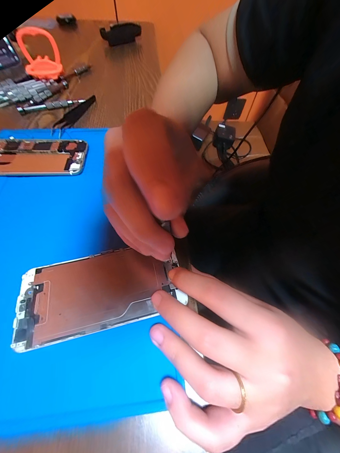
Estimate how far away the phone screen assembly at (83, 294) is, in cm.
15.4
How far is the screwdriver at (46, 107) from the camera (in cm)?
29.9
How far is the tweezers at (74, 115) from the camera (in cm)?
29.2
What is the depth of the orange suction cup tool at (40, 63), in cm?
33.0
